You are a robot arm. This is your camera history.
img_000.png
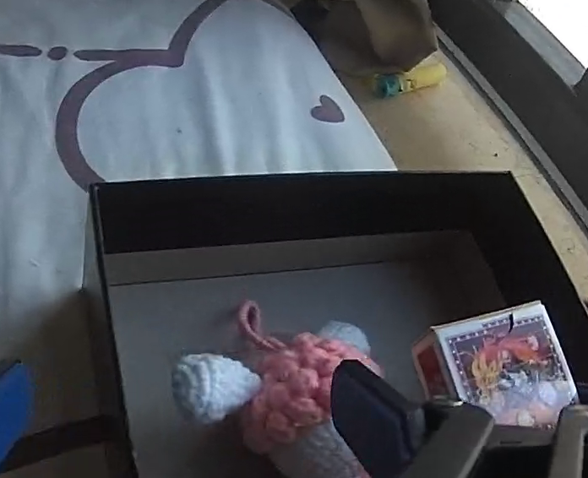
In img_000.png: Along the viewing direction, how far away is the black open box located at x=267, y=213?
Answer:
0.257 m.
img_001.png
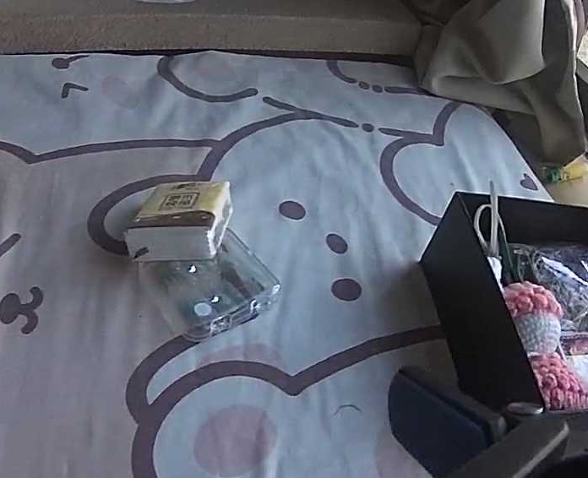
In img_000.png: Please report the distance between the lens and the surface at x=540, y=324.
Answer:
0.236 m.
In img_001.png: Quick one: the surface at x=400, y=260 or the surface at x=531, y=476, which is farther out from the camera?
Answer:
The surface at x=400, y=260.
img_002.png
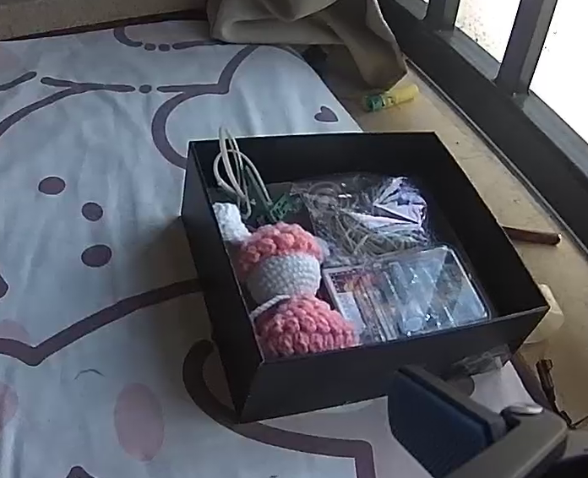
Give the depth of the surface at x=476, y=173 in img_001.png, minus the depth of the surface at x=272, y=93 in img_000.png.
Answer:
0.193 m.
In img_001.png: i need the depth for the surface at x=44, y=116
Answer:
0.504 m.
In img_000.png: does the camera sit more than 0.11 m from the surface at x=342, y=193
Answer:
Yep.
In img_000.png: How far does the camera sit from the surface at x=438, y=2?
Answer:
0.473 m.
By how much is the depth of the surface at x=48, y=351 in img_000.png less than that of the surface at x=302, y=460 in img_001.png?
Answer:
0.096 m.
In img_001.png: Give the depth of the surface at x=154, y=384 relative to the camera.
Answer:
0.352 m.
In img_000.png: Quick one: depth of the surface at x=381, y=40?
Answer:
0.499 m.
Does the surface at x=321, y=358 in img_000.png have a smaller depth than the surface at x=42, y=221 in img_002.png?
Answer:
Yep.
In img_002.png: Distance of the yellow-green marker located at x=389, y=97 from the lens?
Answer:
0.712 m.
